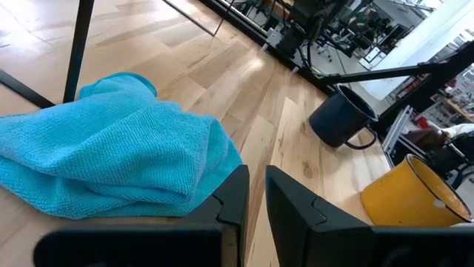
(1) The blue-teal cloth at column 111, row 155, left or right of the fingertips, and how much?
Solution: Left: 9 cm
(2) how far forward must the claw go to be level with the blue-teal cloth
Solution: 5 cm
